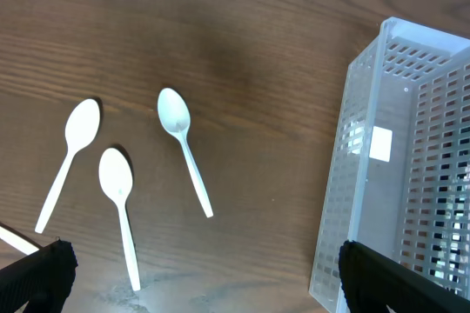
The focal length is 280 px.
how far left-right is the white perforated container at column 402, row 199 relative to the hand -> 265mm to the right
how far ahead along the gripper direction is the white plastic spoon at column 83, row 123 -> Approximately 258mm
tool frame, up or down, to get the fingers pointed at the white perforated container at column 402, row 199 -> Down
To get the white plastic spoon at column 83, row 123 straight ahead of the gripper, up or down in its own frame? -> Down
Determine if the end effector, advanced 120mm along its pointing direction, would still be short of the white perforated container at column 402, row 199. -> Yes
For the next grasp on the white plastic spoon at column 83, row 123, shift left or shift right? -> Left
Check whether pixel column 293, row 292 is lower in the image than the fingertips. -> Yes
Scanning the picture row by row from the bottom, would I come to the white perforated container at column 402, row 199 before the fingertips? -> No
